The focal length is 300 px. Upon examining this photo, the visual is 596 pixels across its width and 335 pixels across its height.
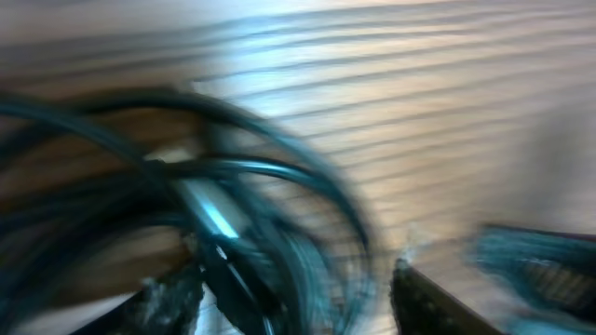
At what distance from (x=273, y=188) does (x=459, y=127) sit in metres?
0.082

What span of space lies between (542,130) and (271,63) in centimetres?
13.7

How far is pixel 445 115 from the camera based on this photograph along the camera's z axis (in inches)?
4.75

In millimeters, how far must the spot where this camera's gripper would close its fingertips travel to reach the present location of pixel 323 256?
23

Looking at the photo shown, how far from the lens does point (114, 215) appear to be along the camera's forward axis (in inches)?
3.32

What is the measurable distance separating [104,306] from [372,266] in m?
0.097

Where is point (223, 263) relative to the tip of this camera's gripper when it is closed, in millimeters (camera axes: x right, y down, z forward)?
(-23, -3, 2)

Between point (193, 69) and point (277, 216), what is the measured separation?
52 millimetres

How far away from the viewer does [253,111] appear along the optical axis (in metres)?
0.093

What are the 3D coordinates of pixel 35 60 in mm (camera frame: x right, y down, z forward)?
(-63, -26, 72)

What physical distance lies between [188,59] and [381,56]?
63 mm

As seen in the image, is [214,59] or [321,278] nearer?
[214,59]

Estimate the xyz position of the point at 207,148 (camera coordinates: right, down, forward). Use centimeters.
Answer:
(-2.7, -0.6, 9.1)

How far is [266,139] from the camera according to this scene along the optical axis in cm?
9.7

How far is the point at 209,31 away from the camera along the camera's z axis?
0.083 metres

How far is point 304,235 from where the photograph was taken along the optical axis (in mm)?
110

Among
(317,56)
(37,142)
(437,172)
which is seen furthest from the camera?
(437,172)

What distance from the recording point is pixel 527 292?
5.43 inches

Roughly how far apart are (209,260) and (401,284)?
0.192 feet

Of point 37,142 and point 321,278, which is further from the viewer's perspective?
point 321,278

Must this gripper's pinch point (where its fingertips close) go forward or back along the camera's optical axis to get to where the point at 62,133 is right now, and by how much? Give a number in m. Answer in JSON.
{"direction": "back", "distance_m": 0.018}

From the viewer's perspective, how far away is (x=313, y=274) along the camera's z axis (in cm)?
11.2

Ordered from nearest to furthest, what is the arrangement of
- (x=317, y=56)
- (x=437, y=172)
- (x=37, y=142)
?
(x=37, y=142) < (x=317, y=56) < (x=437, y=172)

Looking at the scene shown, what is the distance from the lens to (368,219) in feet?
0.393

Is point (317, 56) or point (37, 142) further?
point (317, 56)

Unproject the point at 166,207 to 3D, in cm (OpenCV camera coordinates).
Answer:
(-3.9, 1.1, 8.8)

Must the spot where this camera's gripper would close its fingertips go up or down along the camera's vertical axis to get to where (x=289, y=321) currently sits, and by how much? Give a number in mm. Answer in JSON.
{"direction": "down", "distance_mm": 22}
